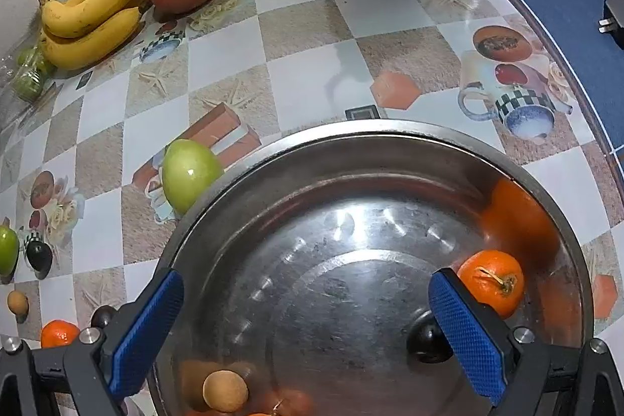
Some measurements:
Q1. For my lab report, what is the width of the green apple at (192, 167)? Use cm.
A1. roughly 3.6 cm

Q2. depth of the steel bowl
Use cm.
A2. roughly 16.8 cm

